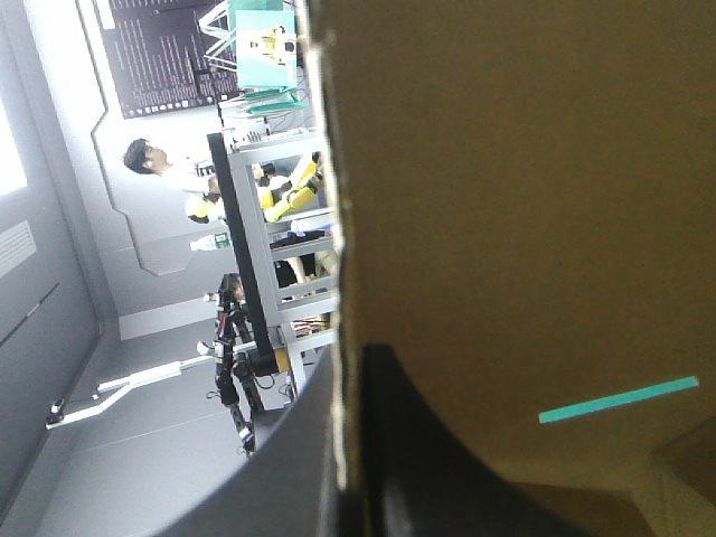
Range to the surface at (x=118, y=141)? approx. 504 centimetres
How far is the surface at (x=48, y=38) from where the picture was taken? approx. 470 centimetres
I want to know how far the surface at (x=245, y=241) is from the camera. approx. 177 centimetres
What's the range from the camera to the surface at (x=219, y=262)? approx. 552 centimetres
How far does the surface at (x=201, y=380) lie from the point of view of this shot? approx. 459 centimetres
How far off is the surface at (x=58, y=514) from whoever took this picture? approx. 348 centimetres
